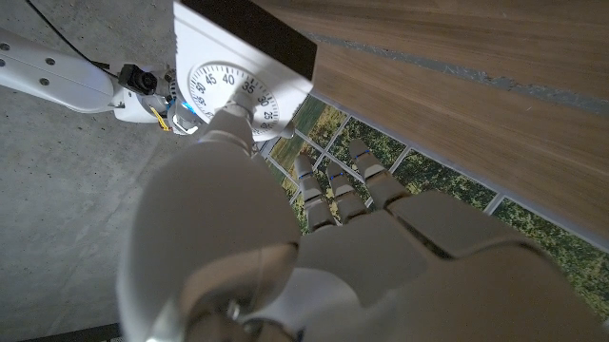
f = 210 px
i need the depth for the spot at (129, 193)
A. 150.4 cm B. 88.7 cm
B.
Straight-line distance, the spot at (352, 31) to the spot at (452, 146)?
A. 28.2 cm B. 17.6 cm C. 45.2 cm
A.
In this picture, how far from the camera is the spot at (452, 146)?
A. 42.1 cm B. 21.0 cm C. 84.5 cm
A.
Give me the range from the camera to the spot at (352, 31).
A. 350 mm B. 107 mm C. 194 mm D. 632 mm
A.
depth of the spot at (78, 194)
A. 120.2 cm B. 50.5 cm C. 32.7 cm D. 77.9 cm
D.
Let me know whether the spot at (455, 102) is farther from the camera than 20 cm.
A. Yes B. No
A.
